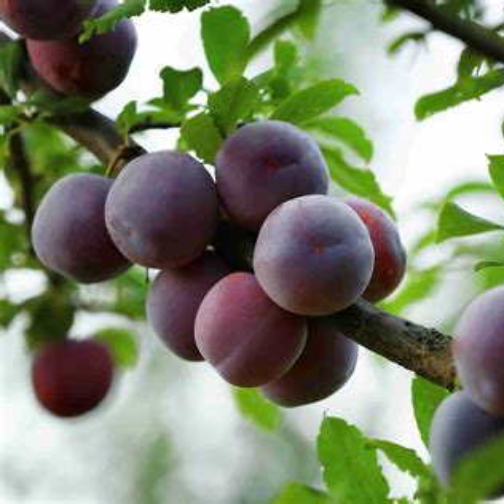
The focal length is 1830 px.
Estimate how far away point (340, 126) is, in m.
1.040
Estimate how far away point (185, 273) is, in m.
0.852
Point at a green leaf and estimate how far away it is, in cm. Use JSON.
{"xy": [463, 91], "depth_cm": 72.9}
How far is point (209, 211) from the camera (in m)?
0.837
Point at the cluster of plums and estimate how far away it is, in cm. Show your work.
Position in the image: (204, 284)
Edge pixels: (42, 262), (405, 259)
Apparent size = sqrt((405 - 42)^2 + (262 - 259)^2) = 363 px
Physical size ≈ 16.6 cm
Distance = focal length * physical size / apparent size = 1830 * 16.6 / 363 = 83.7 cm
